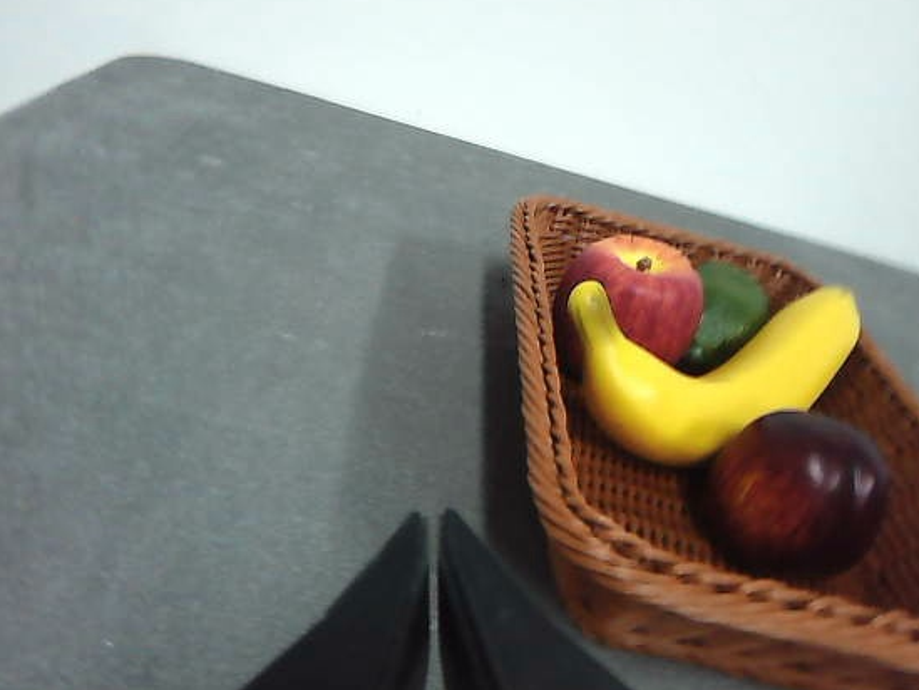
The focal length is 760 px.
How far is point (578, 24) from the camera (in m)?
0.659
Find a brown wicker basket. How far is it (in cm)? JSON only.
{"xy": [556, 503], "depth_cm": 22.6}
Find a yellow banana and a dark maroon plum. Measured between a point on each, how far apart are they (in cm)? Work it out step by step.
Yellow banana: pixel (708, 394), depth ≈ 32.3 cm
Dark maroon plum: pixel (795, 489), depth ≈ 27.5 cm
Gap across the image ≈ 3.5 cm
Depth gap = 32.3 − 27.5 = 4.8 cm
Total distance = √(gap across the image² + depth gap²) = √(3.5² + 4.8²) = 5.9 cm
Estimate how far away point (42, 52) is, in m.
0.677
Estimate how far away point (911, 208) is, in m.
0.743
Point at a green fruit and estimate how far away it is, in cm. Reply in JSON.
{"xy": [732, 308], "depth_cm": 39.4}
